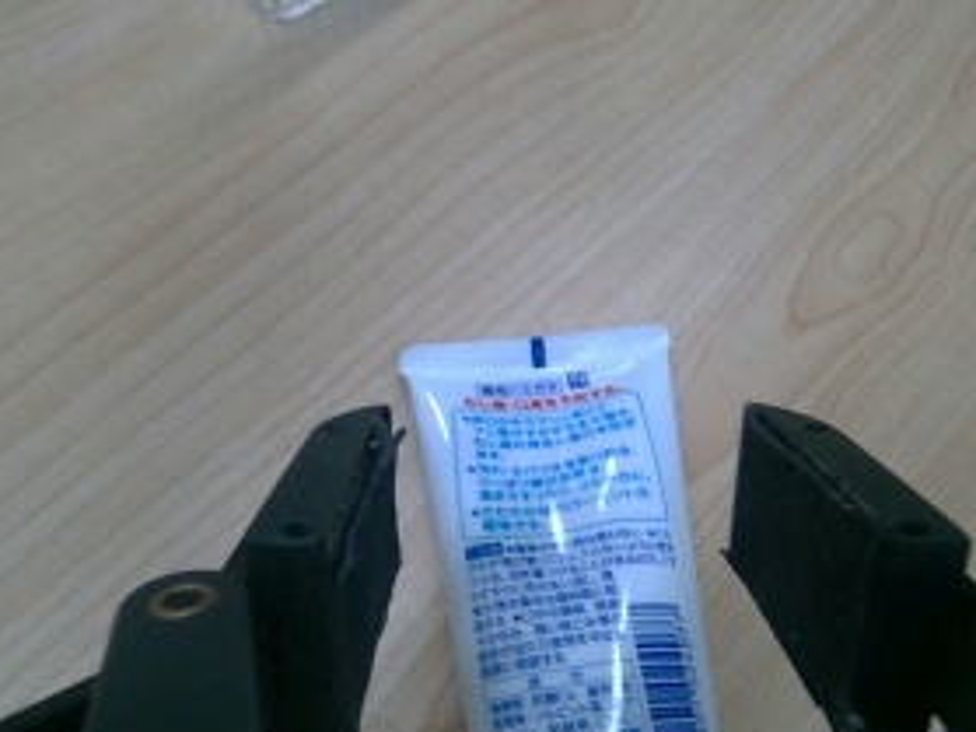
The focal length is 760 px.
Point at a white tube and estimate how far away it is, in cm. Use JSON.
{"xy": [568, 579], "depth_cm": 15.9}
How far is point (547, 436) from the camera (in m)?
0.17
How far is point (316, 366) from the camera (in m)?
0.18
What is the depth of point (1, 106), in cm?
20.3
